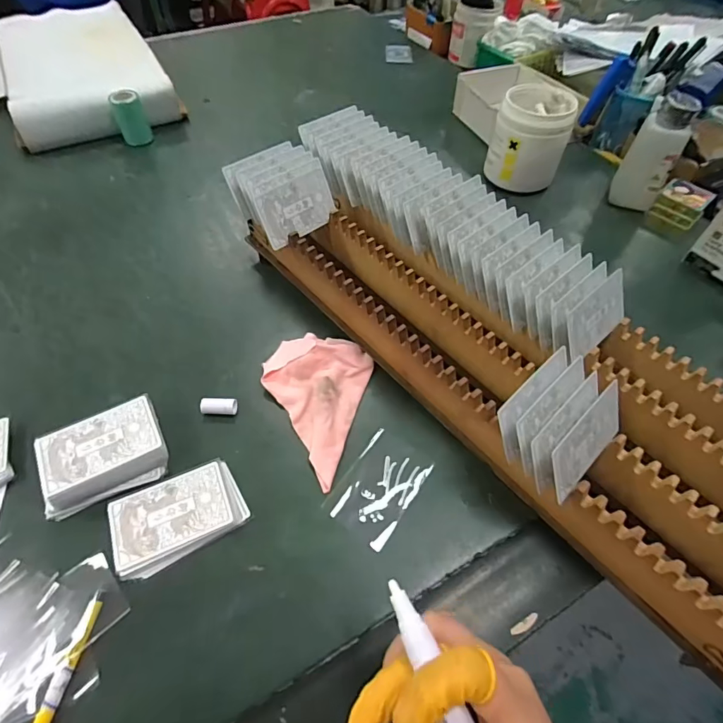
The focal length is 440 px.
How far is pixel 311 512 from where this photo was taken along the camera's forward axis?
1.134ft

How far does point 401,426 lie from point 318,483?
0.09m

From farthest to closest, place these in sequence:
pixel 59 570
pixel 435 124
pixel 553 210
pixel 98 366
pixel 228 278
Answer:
pixel 435 124, pixel 553 210, pixel 228 278, pixel 98 366, pixel 59 570

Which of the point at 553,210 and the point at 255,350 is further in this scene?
the point at 553,210

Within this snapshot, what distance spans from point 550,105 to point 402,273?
0.35 meters

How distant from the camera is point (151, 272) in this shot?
1.607 ft

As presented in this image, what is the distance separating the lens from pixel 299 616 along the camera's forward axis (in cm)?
30.8

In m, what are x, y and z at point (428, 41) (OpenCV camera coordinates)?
(0.140, -0.672, 0.918)

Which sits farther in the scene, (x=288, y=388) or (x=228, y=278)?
(x=228, y=278)

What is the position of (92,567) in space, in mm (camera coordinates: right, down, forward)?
(-194, 149, 316)

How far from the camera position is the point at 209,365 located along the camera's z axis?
0.42 meters

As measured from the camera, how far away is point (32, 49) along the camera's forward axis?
0.71 meters

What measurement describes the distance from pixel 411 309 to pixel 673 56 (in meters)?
0.57

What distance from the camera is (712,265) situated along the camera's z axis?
489 millimetres

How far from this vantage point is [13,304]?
18.27 inches

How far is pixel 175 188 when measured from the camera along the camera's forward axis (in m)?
0.59

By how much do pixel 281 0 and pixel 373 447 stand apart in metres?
2.38

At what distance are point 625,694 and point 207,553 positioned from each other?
988 millimetres

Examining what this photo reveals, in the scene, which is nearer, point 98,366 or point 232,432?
point 232,432

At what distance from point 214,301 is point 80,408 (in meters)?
0.16

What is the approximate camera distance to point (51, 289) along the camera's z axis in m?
0.48

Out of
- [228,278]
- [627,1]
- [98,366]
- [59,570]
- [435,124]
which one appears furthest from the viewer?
[627,1]

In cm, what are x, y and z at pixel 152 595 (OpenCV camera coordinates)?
(-14.8, 16.5, 30.8)
